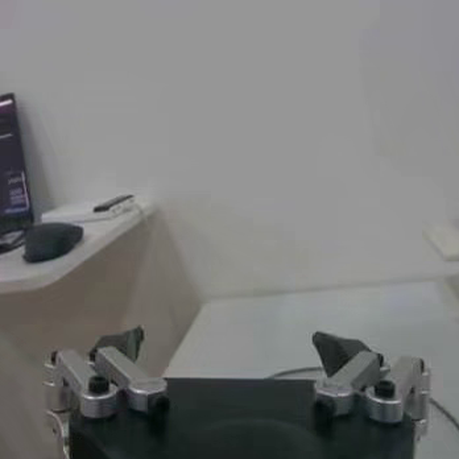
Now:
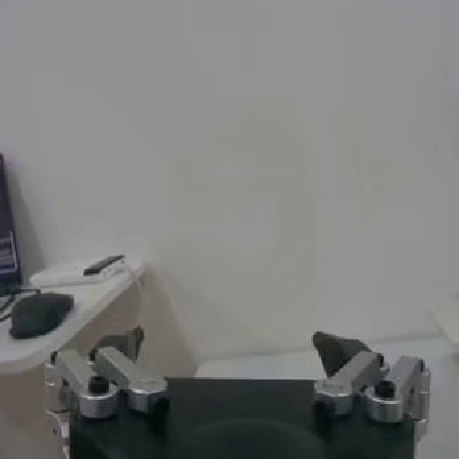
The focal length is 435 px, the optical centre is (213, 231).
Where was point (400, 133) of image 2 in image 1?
[410, 74]
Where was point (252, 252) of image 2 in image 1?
[258, 194]
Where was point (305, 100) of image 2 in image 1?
[315, 39]
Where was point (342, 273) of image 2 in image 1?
[346, 216]
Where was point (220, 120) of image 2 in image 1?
[230, 59]
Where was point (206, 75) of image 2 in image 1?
[216, 13]
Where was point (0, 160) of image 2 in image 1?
[12, 100]
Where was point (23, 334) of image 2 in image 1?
[35, 257]
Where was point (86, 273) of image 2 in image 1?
[95, 210]
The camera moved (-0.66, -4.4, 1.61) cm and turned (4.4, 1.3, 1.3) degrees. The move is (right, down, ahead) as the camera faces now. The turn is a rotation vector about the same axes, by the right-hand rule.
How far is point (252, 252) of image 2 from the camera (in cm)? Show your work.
Match in image 1: (258, 194)
Lens distortion: small
Corrected for the turn = (258, 194) rotated by (-4.4, -1.3, -1.3) degrees = (247, 227)
Disparity in y = 227 − 252 = -25 px
Pixels from centre = 227 − 231 = -4 px
Depth = (focal length × move down − pixels from centre × move ahead) ÷ disparity = (435 × (-4.4) − (-4) × 1.61) ÷ (-25) = (-1914 − (-6.44)) ÷ (-25) = -1907.56 ÷ (-25) = 76.3 cm
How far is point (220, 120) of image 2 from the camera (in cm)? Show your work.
Match in image 1: (230, 59)
Lens distortion: small
Corrected for the turn = (230, 59) rotated by (-4.4, -1.3, -1.3) degrees = (216, 96)
Disparity in y = 96 − 120 = -24 px
Pixels from centre = 96 − 231 = -135 px
Depth = (focal length × move down − pixels from centre × move ahead) ÷ disparity = (435 × (-4.4) − (-135) × 1.61) ÷ (-24) = (-1914 − (-217.35)) ÷ (-24) = -1696.65 ÷ (-24) = 70.7 cm
